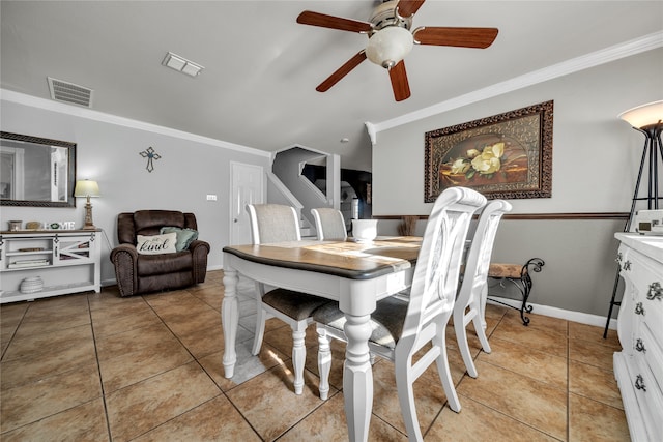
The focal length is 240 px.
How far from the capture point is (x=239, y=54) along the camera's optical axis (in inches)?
83.5

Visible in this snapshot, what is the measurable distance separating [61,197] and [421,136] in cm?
468

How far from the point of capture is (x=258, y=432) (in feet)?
3.35

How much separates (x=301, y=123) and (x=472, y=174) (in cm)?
243

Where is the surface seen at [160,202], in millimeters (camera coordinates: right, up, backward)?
(-2727, 297, -3844)

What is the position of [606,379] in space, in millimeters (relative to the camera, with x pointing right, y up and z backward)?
(1554, -896, -1365)

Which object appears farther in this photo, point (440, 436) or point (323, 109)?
point (323, 109)

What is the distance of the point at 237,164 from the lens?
476cm

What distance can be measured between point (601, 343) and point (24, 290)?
541cm

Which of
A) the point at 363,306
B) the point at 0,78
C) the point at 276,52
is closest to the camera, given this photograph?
the point at 363,306

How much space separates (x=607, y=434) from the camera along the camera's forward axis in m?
1.02

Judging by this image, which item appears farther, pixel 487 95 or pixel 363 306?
pixel 487 95

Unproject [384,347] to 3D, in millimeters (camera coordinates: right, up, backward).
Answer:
(209, -496, -948)

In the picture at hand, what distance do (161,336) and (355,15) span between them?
279 centimetres

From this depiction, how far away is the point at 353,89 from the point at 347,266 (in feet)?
8.10

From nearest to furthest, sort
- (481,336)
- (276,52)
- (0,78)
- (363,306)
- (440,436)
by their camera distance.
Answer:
(363,306), (440,436), (481,336), (276,52), (0,78)

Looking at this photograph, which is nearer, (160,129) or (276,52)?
(276,52)

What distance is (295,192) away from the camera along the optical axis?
5949 millimetres

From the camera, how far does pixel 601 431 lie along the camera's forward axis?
40.6 inches

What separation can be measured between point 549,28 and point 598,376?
2.40 m

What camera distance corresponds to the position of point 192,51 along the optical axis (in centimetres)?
209

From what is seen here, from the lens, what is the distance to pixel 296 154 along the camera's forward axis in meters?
5.79

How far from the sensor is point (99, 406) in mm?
1166
